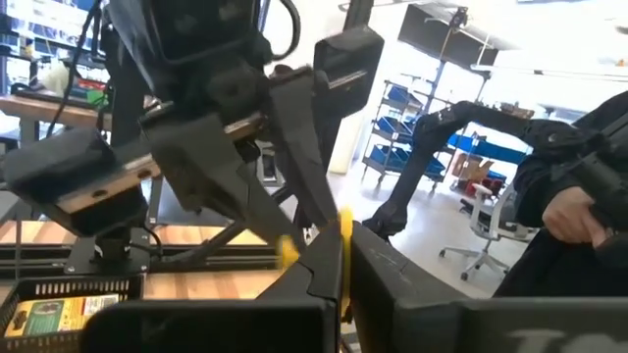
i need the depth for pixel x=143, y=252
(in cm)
Depth: 59cm.
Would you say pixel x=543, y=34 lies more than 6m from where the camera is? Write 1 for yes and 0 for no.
0
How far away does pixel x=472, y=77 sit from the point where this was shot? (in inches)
It's 196in away.
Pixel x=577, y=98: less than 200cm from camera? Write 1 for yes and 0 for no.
0
